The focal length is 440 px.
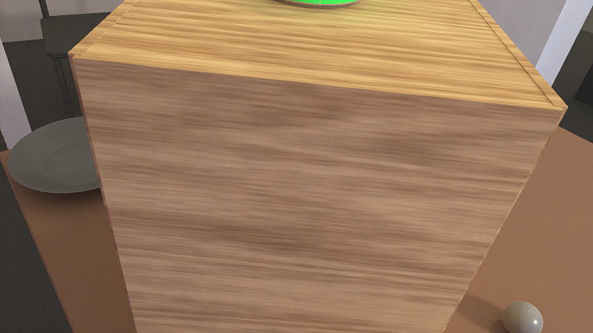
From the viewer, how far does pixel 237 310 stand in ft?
1.114

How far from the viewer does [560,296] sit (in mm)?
539

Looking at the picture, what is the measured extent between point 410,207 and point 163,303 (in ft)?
0.662

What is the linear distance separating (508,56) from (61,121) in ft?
2.108

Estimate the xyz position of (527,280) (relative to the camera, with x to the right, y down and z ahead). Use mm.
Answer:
(290, 143, 554)

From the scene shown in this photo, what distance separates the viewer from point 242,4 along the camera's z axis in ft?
0.969

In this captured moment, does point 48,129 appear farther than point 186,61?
Yes

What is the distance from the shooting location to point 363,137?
23.5 centimetres

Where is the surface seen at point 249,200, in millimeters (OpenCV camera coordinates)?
(-28, 21, 267)

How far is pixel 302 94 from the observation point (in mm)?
221

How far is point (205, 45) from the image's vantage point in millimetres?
240

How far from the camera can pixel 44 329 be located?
136.5 cm

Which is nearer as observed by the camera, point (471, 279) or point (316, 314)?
point (471, 279)

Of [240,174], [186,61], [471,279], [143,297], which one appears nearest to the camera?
[186,61]

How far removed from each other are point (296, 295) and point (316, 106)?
0.525ft

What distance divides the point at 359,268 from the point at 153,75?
0.597 feet

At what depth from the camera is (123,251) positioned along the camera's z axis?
11.90 inches

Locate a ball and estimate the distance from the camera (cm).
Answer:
(522,318), 46.7 cm
